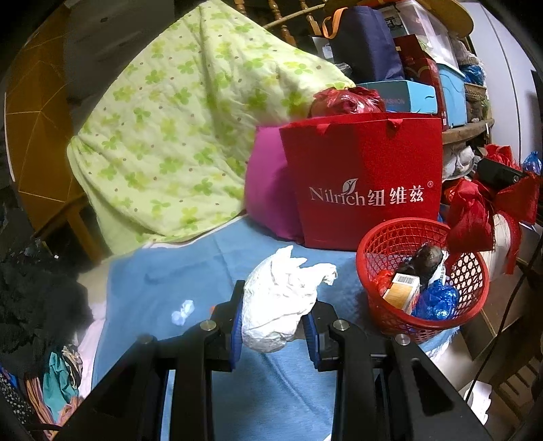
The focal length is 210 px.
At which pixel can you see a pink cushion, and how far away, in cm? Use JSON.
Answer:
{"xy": [267, 196], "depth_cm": 60.8}

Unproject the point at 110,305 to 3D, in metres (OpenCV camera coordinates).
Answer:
(-0.600, 0.270, 0.571)

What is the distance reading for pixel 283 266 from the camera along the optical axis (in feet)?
0.36

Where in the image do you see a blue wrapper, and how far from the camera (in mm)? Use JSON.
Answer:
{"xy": [437, 300], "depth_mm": 243}

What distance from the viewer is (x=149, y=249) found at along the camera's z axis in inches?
29.25

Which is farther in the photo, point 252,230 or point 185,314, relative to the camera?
point 252,230

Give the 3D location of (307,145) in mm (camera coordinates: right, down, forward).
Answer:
(72, -170, 378)

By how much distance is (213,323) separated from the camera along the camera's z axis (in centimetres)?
7.7

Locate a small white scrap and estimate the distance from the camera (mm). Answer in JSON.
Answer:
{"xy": [183, 310], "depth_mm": 462}

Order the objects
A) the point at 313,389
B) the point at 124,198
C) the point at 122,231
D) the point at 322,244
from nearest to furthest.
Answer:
the point at 313,389
the point at 322,244
the point at 124,198
the point at 122,231

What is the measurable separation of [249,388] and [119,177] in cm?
111.3

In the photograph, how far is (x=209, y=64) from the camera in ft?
2.38

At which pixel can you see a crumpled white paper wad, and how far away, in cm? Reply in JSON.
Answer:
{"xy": [283, 301], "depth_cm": 9.6}

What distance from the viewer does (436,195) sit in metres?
0.32

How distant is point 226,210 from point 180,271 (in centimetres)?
41.3

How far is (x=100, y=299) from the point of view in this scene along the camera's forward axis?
2.021ft

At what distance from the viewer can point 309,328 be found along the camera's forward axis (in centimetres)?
8.4

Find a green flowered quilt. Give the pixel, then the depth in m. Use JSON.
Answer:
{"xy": [170, 128], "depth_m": 0.899}

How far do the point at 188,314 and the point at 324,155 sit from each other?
477 millimetres

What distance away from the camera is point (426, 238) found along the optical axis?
331 mm

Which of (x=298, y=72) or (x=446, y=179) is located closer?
(x=298, y=72)

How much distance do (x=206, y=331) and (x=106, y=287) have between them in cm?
85.7

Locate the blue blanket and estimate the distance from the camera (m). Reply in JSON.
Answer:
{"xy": [204, 281], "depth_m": 0.577}
